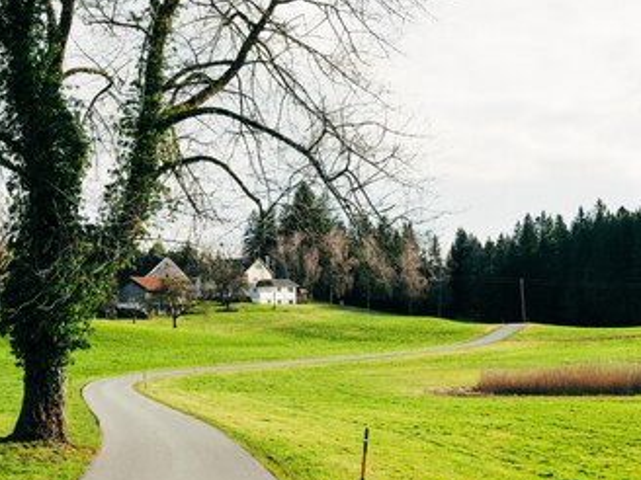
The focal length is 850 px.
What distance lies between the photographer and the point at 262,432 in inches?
826

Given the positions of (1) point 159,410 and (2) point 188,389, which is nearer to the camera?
(1) point 159,410

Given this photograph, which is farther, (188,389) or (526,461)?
(188,389)

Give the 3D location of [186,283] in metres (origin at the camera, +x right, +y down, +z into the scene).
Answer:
(-12.05, 3.92, 76.10)

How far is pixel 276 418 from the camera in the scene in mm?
25399

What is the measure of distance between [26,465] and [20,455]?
872 millimetres

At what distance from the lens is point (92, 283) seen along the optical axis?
16.2 metres

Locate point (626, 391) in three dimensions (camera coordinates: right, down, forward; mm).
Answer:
(12038, 5948, 34516)

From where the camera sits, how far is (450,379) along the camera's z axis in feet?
138

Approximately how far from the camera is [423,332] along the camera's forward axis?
78277 millimetres

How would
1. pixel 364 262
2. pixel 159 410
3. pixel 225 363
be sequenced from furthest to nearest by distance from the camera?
pixel 225 363 → pixel 159 410 → pixel 364 262

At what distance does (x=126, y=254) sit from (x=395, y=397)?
2136cm

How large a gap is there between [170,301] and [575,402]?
50815 mm

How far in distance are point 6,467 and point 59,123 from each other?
6247mm

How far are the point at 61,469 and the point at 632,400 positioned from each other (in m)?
22.7

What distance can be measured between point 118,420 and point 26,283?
28.4 feet

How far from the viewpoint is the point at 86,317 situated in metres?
16.7

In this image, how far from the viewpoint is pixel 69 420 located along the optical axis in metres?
22.8

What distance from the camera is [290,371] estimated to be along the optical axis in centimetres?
4599

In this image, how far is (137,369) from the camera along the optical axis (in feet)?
159

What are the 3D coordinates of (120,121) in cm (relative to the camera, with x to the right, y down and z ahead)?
(-383, -225, 1599)

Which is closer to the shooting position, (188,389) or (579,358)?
(188,389)

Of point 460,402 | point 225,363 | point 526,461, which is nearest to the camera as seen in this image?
point 526,461
